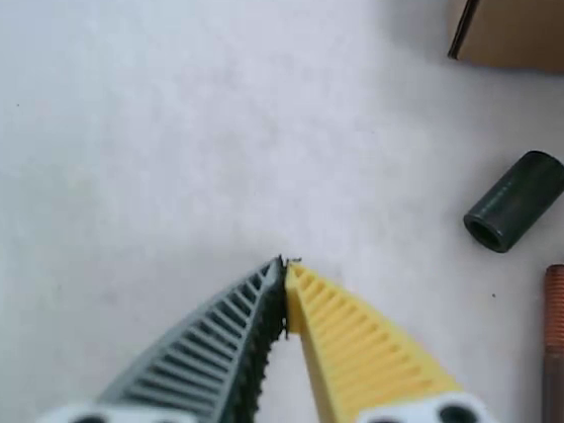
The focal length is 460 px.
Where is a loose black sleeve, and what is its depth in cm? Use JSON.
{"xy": [518, 200], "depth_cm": 14.9}
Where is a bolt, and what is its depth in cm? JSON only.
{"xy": [560, 333], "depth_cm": 14.2}
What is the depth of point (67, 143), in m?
0.187
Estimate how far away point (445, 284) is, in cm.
15.6
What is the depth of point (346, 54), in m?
0.193
